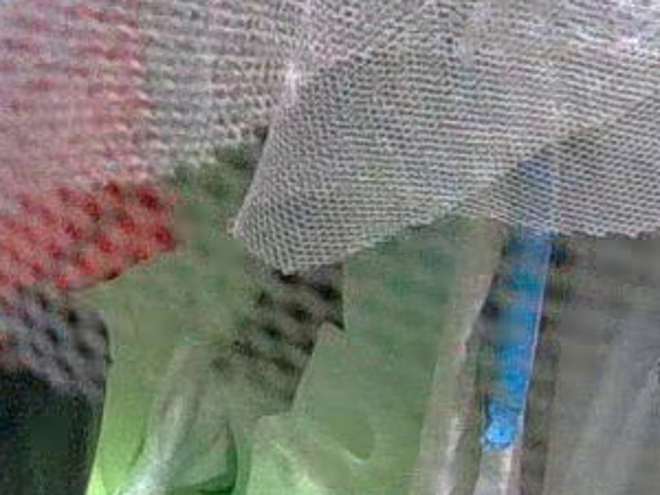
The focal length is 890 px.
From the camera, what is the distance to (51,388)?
76 mm

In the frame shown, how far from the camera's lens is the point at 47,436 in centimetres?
7.5

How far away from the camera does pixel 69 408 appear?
79 millimetres

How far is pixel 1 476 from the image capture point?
0.218ft
